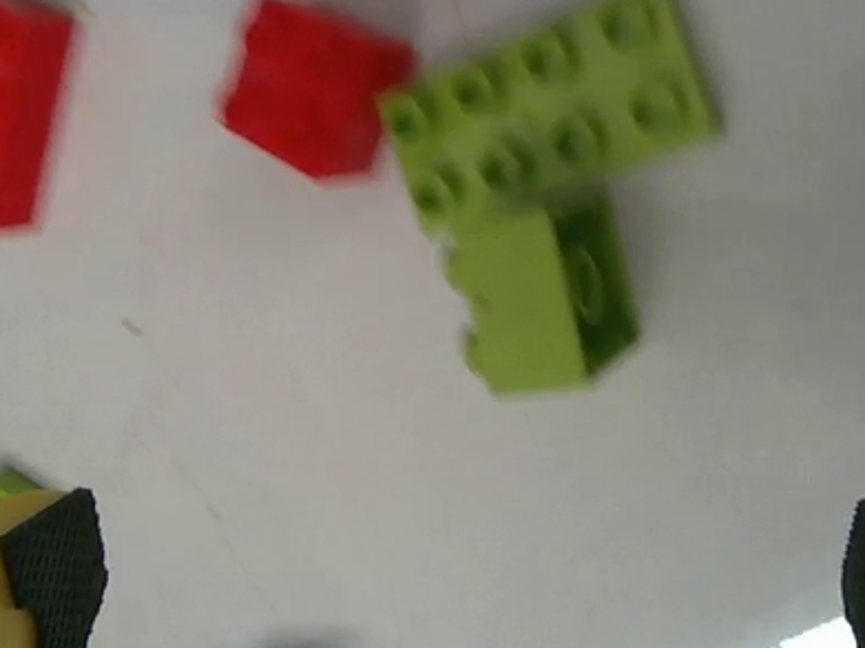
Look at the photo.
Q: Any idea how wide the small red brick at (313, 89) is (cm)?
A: 3.4
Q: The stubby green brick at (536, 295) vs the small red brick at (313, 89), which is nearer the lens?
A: stubby green brick
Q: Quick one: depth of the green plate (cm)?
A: 16.4
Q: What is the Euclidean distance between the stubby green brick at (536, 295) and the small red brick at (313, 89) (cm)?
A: 6.6
